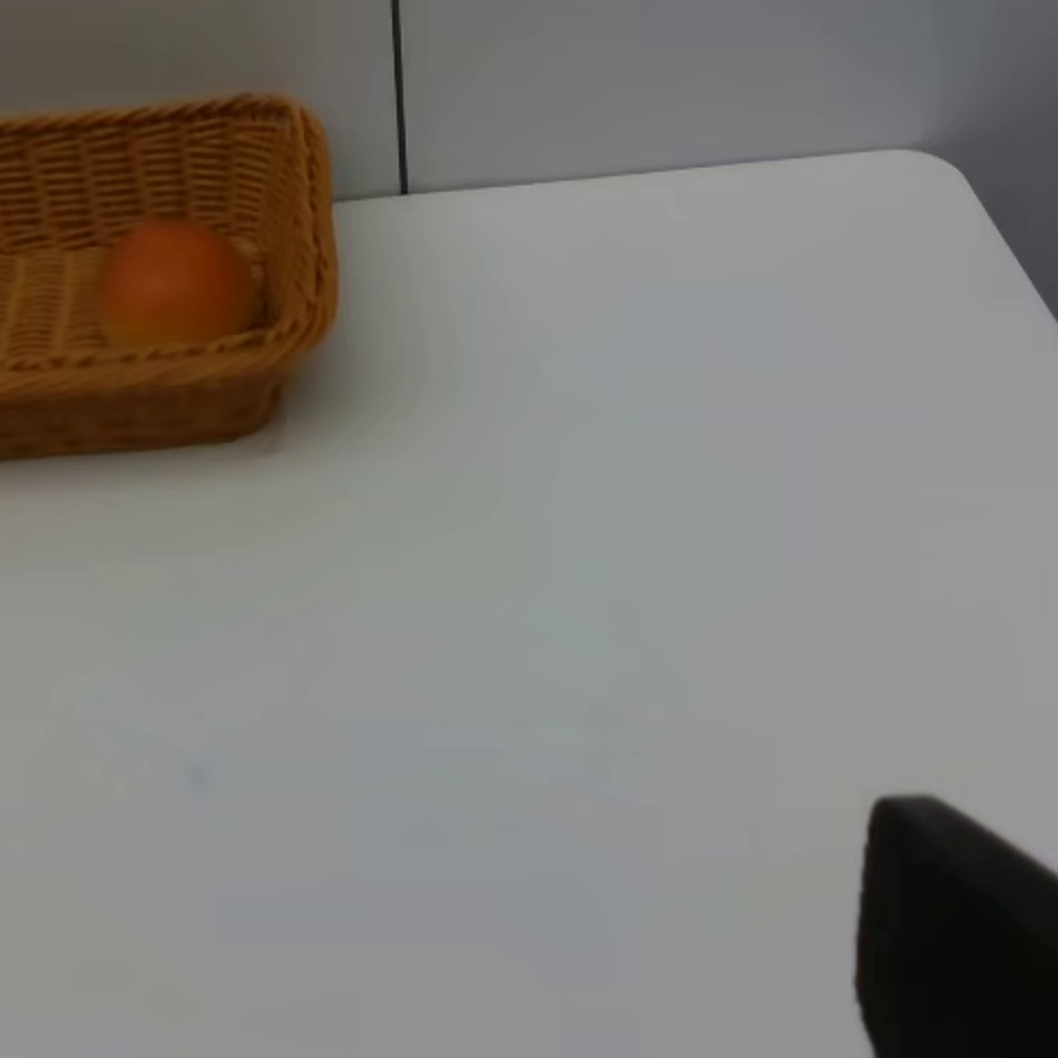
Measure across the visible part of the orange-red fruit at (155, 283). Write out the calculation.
Actual span ≈ 6.3 cm
Edges: (99, 287), (251, 277)
Span in the image = sqrt((251 - 99)^2 + (287 - 277)^2) = 152 px
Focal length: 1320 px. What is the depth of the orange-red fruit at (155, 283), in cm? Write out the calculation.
Distance = focal length * actual span / span in the image = 1320 * 6.3 / 152 = 54.7 cm
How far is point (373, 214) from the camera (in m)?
0.662
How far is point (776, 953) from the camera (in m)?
0.390
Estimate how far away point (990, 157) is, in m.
0.681
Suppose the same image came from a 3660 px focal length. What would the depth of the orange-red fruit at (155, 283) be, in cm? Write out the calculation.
Distance = focal length * actual span / span in the image = 3660 * 6.3 / 152 = 151.7 cm
